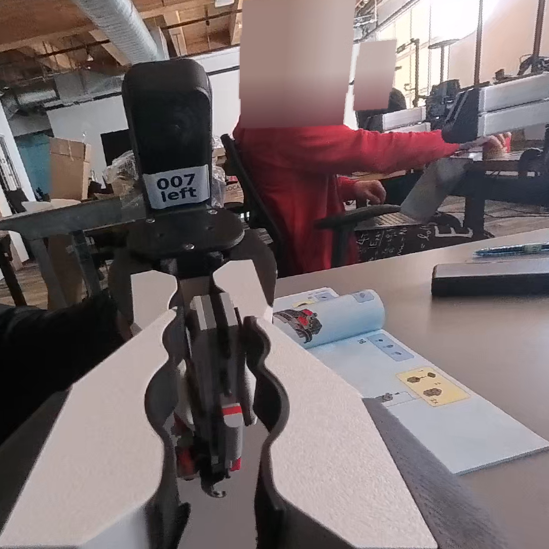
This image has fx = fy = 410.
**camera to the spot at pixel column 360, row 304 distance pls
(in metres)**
0.421 m

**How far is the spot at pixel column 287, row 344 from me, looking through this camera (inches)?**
4.5 in

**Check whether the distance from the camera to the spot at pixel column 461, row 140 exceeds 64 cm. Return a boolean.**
true

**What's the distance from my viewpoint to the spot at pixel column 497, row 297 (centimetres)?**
47.8 cm

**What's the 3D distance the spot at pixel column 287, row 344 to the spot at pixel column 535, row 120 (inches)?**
53.1 in

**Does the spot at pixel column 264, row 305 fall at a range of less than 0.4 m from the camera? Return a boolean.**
true

